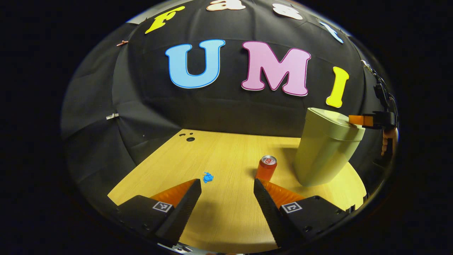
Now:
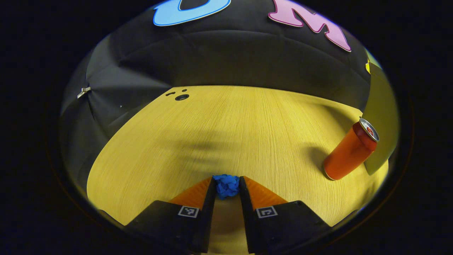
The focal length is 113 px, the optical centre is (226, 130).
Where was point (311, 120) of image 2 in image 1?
[262, 154]
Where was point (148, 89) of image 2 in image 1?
[164, 126]
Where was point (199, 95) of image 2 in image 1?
[201, 138]
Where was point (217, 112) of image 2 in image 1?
[210, 150]
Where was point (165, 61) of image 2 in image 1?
[180, 114]
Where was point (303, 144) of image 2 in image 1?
[248, 167]
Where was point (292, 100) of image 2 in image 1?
[255, 142]
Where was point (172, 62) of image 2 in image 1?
[185, 115]
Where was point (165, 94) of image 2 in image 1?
[178, 134]
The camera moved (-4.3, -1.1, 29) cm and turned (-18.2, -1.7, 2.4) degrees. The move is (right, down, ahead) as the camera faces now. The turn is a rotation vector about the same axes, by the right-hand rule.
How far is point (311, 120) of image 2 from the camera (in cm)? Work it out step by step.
Match in image 1: (262, 154)
Lens distortion: too large to triangulate
Estimated depth ≈ 25.5 cm
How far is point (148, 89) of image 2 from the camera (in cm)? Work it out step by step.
Match in image 1: (164, 126)
Lens distortion: too large to triangulate
Estimated depth ≈ 38.9 cm
